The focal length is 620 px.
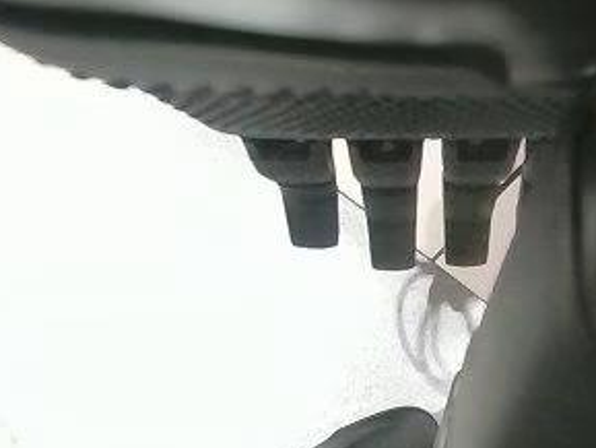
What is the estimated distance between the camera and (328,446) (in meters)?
0.496

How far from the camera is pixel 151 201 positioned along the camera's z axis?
67.3 cm

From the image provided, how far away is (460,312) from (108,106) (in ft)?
1.296

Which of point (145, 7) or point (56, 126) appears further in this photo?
point (56, 126)

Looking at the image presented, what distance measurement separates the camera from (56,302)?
0.658 m

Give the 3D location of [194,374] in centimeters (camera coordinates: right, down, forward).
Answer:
(-9.8, 14.8, 64.2)

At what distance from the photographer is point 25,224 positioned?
67.4 cm

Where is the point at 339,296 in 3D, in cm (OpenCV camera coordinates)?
(4.0, 7.4, 65.1)

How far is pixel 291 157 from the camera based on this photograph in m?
0.132

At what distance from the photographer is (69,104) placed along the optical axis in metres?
0.694

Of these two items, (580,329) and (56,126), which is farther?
(56,126)

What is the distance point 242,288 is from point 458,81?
1.986 feet

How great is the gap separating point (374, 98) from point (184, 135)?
0.629 m

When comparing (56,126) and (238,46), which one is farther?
(56,126)

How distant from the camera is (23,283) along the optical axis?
66.3 cm

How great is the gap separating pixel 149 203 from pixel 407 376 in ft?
0.990

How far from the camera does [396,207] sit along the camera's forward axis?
0.512 feet

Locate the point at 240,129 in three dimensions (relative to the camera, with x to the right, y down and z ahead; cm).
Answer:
(-0.6, -1.1, 8.2)

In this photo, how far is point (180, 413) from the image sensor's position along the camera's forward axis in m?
0.635

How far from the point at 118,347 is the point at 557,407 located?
63.2cm

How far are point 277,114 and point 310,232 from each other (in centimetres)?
8.4
